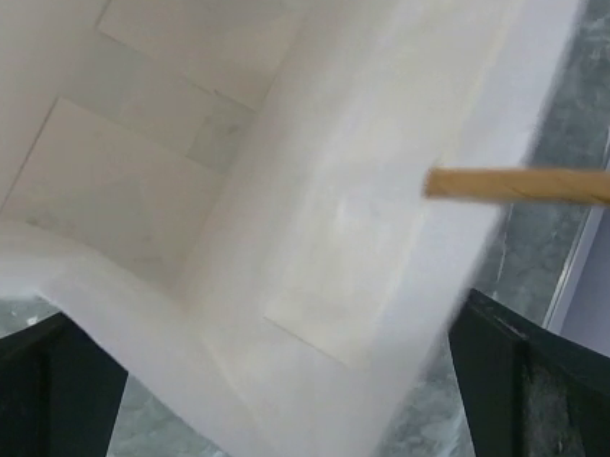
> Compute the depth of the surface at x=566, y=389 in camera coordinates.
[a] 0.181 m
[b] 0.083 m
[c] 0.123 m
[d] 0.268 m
b
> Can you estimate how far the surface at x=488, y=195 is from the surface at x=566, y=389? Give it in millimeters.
36 mm
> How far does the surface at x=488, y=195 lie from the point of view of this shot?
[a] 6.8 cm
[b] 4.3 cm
a
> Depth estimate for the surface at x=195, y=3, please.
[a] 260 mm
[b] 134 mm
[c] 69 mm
a
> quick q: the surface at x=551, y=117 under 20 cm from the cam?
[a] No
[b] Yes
a
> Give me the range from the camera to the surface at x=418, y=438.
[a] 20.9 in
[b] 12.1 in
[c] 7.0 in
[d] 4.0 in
b
